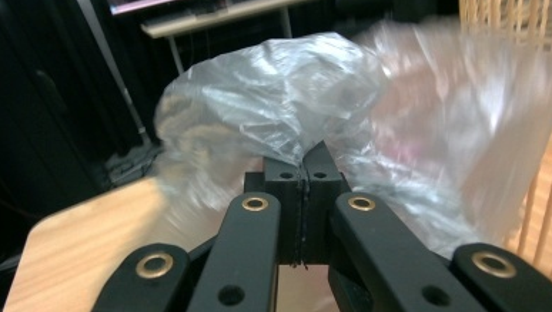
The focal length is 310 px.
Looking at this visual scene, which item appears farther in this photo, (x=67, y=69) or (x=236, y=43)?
(x=236, y=43)

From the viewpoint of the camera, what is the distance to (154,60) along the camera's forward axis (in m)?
1.873

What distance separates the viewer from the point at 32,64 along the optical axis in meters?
1.167

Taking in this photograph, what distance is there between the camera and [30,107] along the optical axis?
3.908 ft

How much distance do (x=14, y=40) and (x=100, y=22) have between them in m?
0.677

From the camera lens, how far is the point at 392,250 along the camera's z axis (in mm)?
61

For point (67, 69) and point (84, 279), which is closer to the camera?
point (84, 279)

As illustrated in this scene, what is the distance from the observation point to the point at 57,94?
4.118 feet

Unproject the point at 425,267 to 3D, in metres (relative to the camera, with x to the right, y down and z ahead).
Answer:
(0.027, 0.020, 0.056)

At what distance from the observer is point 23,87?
116.0cm

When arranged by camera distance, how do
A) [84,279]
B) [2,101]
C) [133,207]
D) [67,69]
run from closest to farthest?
1. [84,279]
2. [133,207]
3. [2,101]
4. [67,69]

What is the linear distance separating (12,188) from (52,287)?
129.2 centimetres

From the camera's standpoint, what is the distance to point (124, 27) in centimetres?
174.8

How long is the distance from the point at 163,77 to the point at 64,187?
0.890 metres

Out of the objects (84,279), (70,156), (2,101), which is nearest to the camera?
(84,279)

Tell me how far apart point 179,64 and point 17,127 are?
2.967 feet

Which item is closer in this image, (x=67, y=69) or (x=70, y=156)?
(x=70, y=156)

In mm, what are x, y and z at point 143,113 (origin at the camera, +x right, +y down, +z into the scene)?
(-863, -278, 1980)

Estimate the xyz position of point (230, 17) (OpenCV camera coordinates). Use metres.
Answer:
(-0.240, -0.725, 1.603)

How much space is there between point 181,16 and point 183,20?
0.093 m

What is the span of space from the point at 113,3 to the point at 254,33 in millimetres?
868

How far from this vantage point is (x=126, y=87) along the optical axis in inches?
74.65

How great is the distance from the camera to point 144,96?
194.4 centimetres
